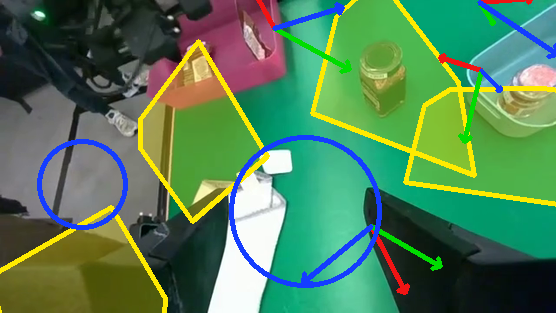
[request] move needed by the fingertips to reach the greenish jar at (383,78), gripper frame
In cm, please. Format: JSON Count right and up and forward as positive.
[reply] {"right_cm": 10.9, "up_cm": 2.4, "forward_cm": 23.0}
